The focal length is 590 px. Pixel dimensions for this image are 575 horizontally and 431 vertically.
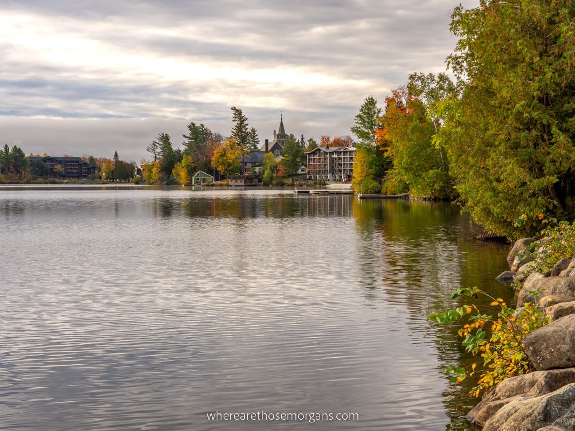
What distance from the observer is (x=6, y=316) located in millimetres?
17093

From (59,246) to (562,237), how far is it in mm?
26316

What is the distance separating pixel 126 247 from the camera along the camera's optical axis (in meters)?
33.6

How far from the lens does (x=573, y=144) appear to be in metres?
26.6

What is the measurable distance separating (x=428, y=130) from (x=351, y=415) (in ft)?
238

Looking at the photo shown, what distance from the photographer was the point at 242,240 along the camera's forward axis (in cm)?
3739

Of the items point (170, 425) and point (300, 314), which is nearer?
point (170, 425)

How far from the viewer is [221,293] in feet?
67.0

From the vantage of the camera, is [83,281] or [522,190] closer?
[83,281]

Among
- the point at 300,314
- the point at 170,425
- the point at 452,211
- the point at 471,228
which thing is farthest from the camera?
the point at 452,211

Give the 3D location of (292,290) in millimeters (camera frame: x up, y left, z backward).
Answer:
(-2649, -172, -20971)

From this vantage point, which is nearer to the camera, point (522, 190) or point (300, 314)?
point (300, 314)

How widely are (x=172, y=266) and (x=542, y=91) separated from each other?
18.4 m

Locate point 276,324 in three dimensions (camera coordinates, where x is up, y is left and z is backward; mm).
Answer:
(-2975, 294, -16107)

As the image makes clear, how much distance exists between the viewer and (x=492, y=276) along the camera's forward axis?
23157 mm

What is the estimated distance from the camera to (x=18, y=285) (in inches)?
858

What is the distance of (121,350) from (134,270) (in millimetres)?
11889

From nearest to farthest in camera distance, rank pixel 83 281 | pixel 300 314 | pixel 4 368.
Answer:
pixel 4 368 < pixel 300 314 < pixel 83 281

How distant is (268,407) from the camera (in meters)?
10.6

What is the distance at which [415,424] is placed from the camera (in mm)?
9884

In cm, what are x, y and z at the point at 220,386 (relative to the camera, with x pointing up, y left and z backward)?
(-335, 131, -1161)

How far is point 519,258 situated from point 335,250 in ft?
39.9

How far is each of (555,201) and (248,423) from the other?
22.8m
